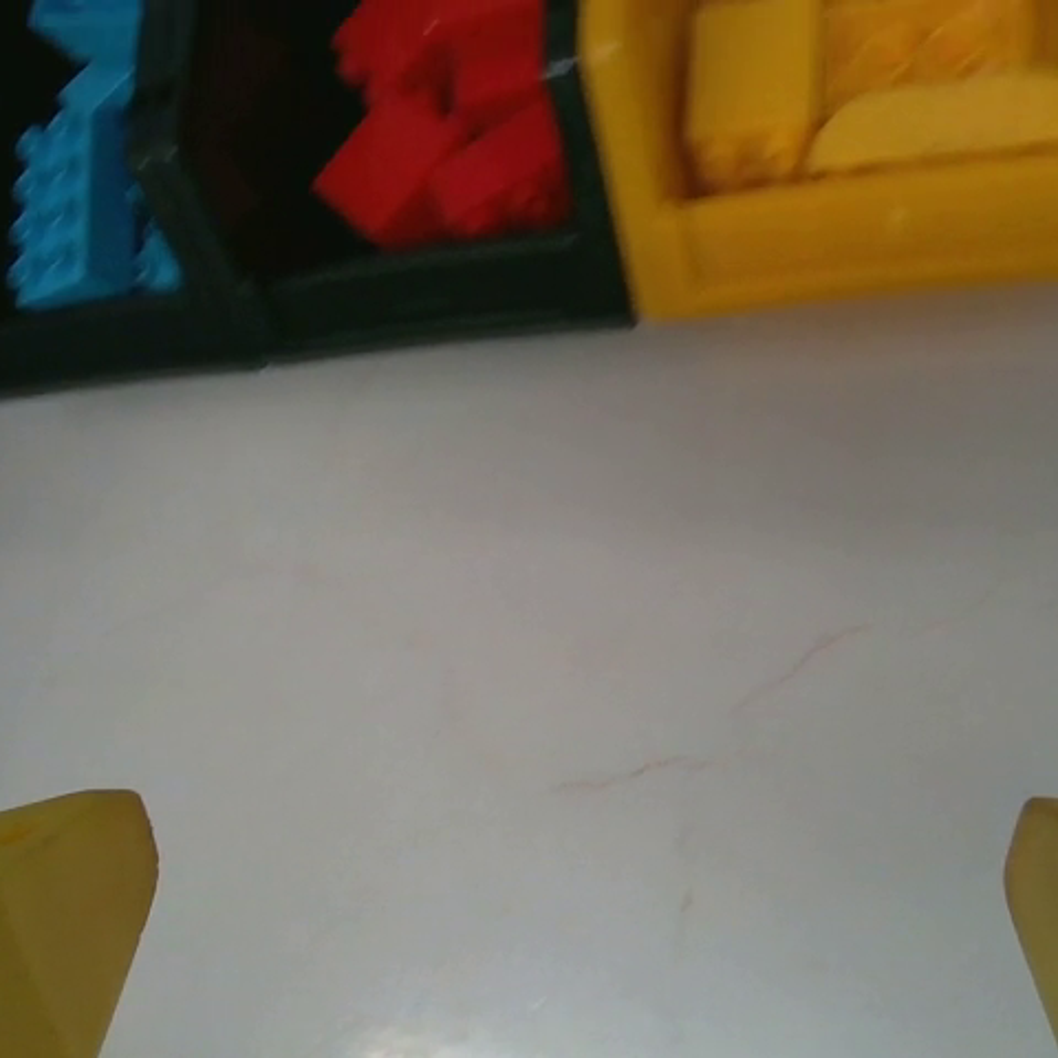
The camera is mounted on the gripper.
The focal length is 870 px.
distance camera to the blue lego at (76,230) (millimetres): 282
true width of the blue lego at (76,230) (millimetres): 36
